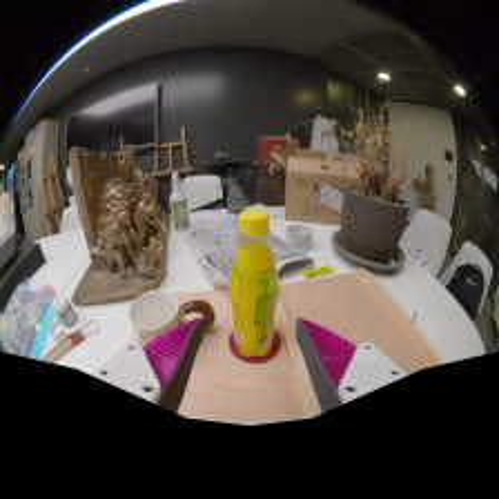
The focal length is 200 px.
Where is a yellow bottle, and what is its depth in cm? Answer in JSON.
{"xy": [252, 284], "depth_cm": 20.8}
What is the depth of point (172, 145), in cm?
191.0
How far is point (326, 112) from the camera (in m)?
2.109
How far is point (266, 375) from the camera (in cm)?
25.4
